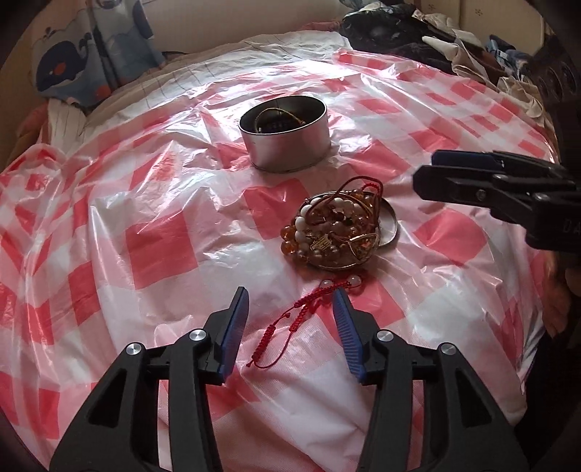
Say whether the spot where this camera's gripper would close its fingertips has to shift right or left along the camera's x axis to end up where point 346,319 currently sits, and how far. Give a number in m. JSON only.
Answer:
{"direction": "right", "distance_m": 0.026}

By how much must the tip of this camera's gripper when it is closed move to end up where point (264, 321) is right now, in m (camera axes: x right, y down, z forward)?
(-0.015, 0.018, 0.002)

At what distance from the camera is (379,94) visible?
1.001ft

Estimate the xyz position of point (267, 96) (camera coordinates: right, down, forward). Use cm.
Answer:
(-3.7, -24.3, 33.2)

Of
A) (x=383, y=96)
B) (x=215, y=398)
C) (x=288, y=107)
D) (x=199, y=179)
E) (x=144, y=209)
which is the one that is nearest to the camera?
(x=215, y=398)

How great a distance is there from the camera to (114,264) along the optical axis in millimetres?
137

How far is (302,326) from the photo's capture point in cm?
12.4

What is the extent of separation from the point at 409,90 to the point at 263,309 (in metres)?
0.460

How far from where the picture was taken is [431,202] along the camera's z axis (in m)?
0.176

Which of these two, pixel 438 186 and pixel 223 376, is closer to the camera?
pixel 223 376

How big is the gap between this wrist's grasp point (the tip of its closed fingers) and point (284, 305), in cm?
1.3

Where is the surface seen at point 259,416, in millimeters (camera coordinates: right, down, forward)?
(-14, 89, 83)

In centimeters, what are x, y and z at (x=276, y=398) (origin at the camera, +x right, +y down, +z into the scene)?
(-0.6, 8.1, 9.1)

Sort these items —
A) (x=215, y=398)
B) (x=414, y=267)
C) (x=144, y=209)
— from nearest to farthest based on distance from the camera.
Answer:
(x=215, y=398)
(x=414, y=267)
(x=144, y=209)

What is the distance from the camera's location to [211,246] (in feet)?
0.529

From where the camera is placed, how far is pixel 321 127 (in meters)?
0.206

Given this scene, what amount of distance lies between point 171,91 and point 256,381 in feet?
2.336

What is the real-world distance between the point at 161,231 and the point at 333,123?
23.5 cm

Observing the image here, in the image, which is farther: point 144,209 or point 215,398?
point 144,209

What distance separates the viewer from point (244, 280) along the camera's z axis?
147 mm

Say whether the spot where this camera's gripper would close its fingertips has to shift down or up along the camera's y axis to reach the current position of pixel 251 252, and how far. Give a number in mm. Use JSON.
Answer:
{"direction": "up", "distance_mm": 23}

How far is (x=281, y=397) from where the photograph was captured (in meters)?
0.091

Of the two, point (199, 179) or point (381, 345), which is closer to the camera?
point (381, 345)

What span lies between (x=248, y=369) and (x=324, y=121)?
221mm

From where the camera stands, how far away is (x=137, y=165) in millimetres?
225

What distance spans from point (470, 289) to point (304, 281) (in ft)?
0.390
